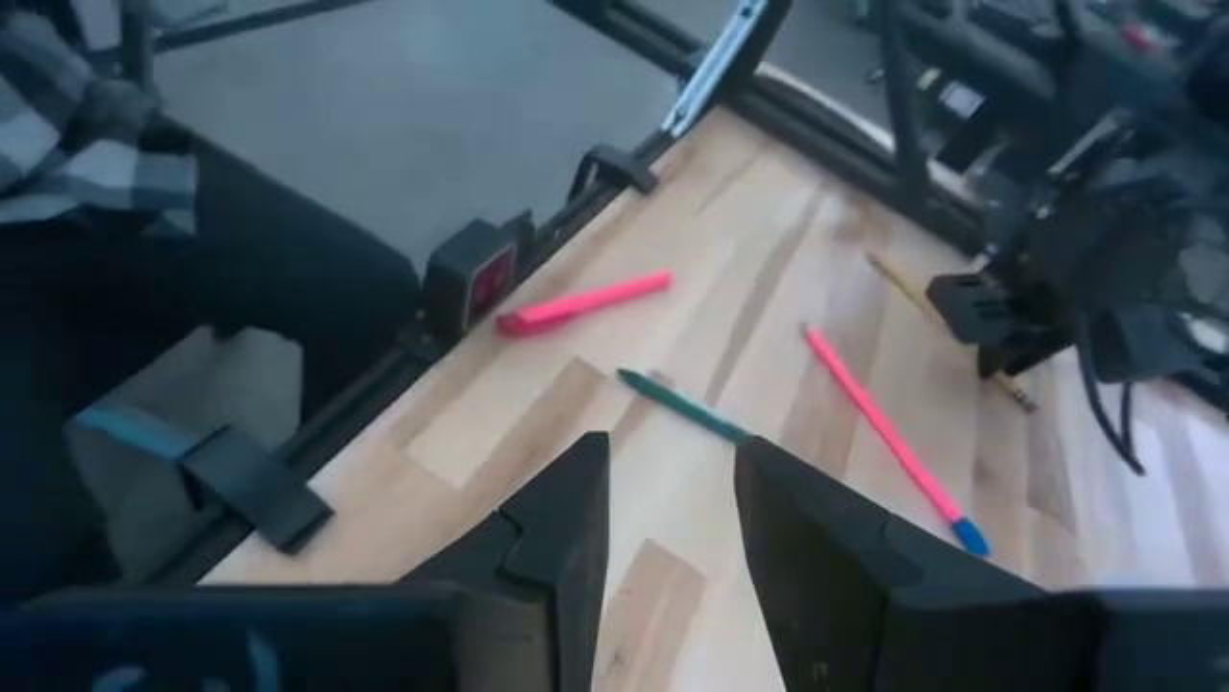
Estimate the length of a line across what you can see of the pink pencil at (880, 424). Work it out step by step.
True size ≈ 18.5 cm
Endpoints: (803, 328), (984, 554)
Apparent size = √((984 - 803)² + (554 - 328)²) = 290 px
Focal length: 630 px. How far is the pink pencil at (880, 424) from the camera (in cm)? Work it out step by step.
Distance from the camera = focal length × true size / apparent size = 630 × 18.5 / 290 = 40.2 cm
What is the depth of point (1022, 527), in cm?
41.1
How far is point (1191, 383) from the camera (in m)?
0.612
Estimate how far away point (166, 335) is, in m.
0.718
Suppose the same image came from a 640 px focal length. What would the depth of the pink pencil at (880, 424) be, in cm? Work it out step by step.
Distance from the camera = focal length × true size / apparent size = 640 × 18.5 / 290 = 40.8 cm
